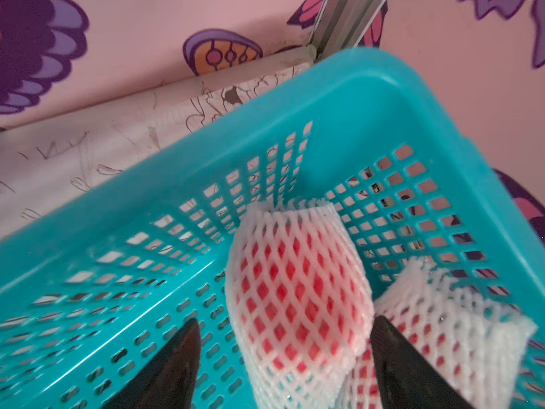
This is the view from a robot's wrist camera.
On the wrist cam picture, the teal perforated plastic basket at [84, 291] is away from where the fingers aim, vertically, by 18 mm up.
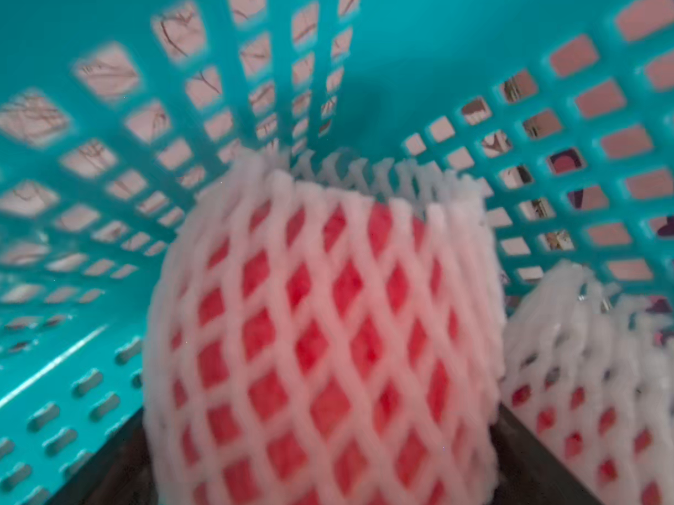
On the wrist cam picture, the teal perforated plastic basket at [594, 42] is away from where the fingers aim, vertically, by 82 mm up.
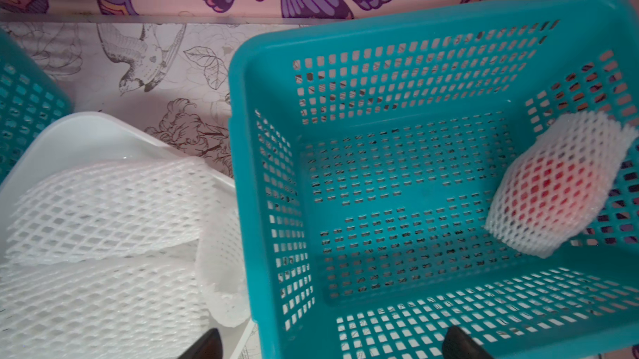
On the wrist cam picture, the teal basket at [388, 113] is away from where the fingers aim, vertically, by 55 mm up.
